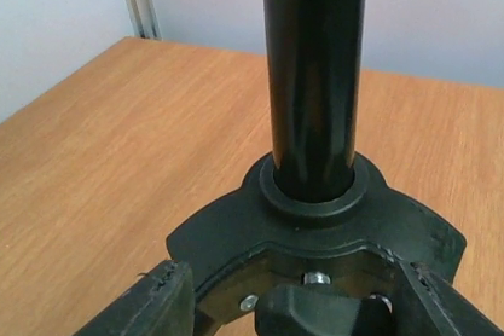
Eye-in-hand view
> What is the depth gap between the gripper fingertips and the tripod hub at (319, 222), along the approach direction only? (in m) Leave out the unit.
0.015
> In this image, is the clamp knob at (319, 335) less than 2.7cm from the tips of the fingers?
yes
